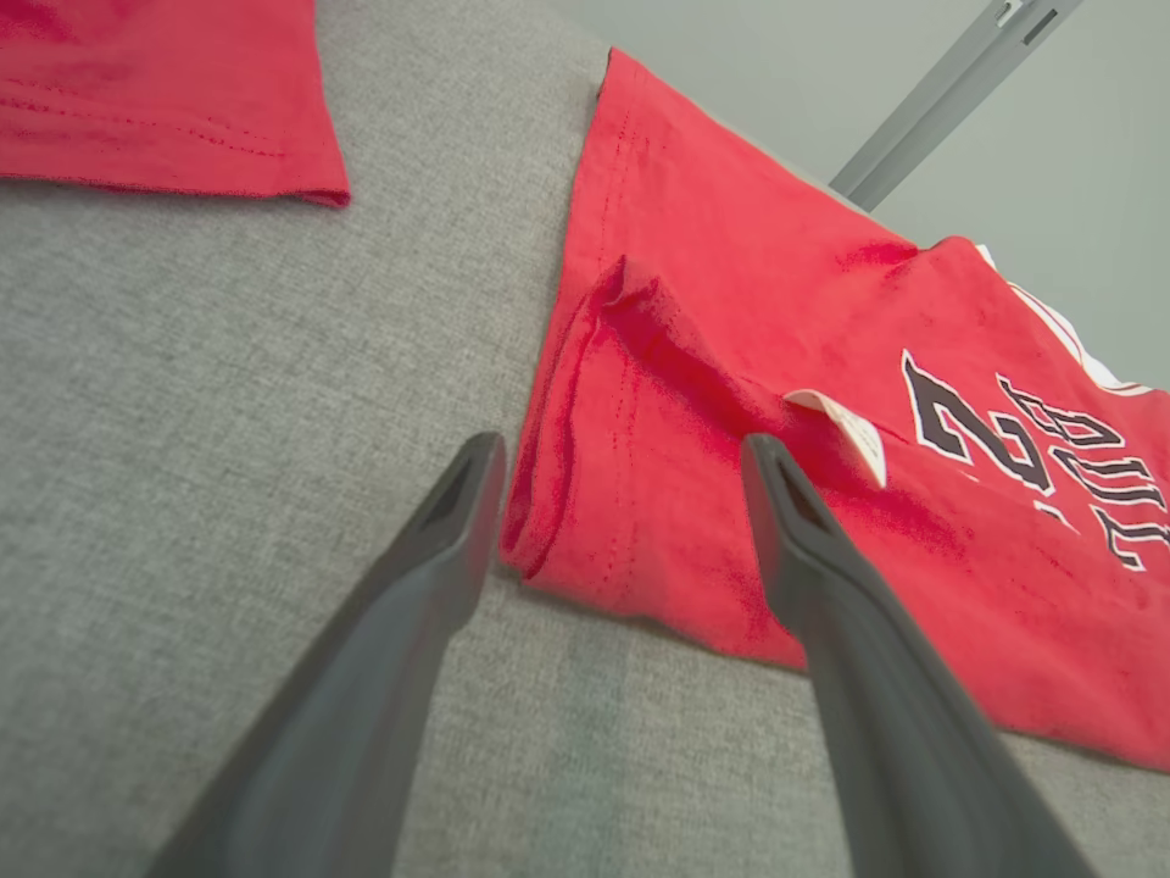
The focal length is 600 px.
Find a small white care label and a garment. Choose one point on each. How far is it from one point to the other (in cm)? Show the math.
Small white care label: pixel (807, 398), depth ≈ 16.1 cm
Garment: pixel (1088, 583), depth ≈ 18.4 cm
Gap across the image ≈ 11.3 cm
Depth gap = 18.4 − 16.1 = 2.3 cm
Distance = √(gap across the image² + depth gap²) = √(11.3² + 2.3²) = 11.5 cm
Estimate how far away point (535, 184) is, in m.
0.189
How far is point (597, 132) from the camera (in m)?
0.215
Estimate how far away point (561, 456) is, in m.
0.134
